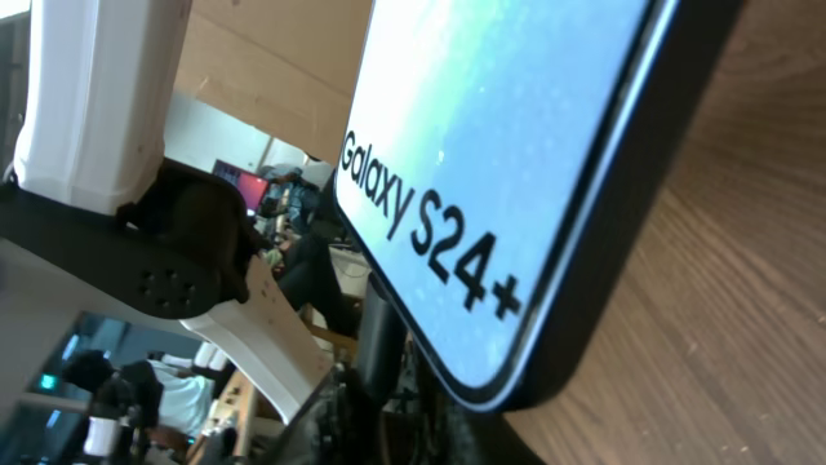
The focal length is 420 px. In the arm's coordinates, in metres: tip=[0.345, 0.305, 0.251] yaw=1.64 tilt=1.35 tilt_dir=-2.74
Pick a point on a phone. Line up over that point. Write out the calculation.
Phone: at (525, 97)
Where the gripper would land: below the picture
Offset right in the picture: about 0.066 m
Offset up in the picture: about 0.000 m
Picture right, in the arm's axes = (cos(yaw), sin(yaw)) = (cos(1.64), sin(1.64)) = (-0.069, 0.998)
Picture up, in the arm's axes = (-sin(yaw), cos(yaw)) = (-0.998, -0.069)
Move = offset right * picture right + offset up * picture up = 0.066 * (-0.069, 0.998) + 0.000 * (-0.998, -0.069) = (-0.005, 0.066) m
Goal = tip + move = (0.345, 0.305) + (-0.005, 0.066) = (0.340, 0.371) m
Length of the move = sqrt((-0.005)^2 + 0.066^2) = 0.066 m
Already lined up (within 0.02 m)? 0.066 >= 0.02, so no
